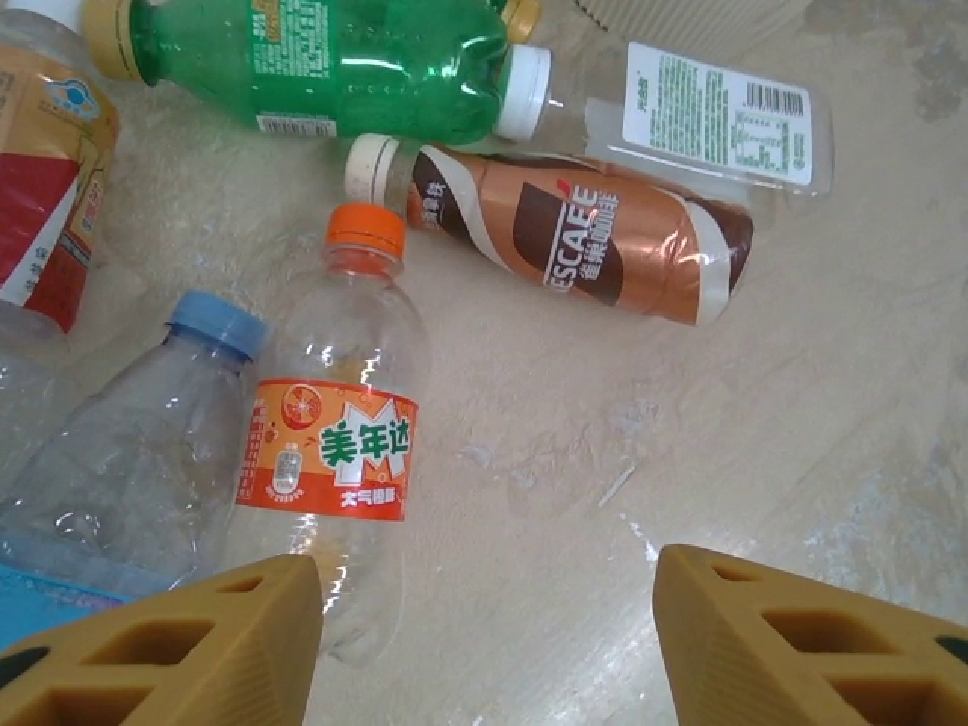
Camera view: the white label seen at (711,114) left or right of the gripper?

Right.

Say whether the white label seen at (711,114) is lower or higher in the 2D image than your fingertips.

Higher.

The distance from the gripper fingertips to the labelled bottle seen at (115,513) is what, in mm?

Approx. 149 millimetres.

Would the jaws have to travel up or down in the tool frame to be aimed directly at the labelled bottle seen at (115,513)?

Down.

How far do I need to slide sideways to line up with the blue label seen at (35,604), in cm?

Left by 13.1 centimetres.

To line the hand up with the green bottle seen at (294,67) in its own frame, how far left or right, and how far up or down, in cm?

Left by 7.1 centimetres / up by 7.4 centimetres.

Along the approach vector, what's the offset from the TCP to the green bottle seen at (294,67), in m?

Approx. 0.175 metres.

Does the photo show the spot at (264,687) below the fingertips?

Yes.

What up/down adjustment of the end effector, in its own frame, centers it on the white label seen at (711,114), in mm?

Up by 55 millimetres.

